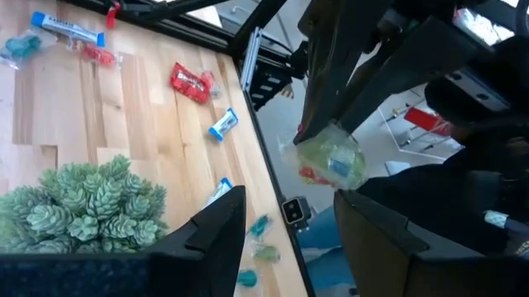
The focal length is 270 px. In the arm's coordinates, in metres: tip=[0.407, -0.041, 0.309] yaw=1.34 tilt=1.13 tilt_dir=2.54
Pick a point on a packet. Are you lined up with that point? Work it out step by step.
Packet: pixel (331, 161)
Spot straight below the gripper: below the image
Offset right in the image: about 0.012 m
Offset up in the image: about 0.015 m
Image right, in the arm's axes = (cos(yaw), sin(yaw)) = (cos(1.34), sin(1.34)) = (0.229, 0.973)
Image up, in the arm's axes = (-sin(yaw), cos(yaw)) = (-0.973, 0.229)
Move = offset right * image right + offset up * image up = 0.012 * (0.229, 0.973) + 0.015 * (-0.973, 0.229) = (-0.012, 0.015) m
Goal = tip + move = (0.407, -0.041) + (-0.012, 0.015) = (0.395, -0.026) m
Distance to move = sqrt((-0.012)^2 + 0.015^2) = 0.019 m
Lined up (within 0.02 m)? 0.019 < 0.02, so yes
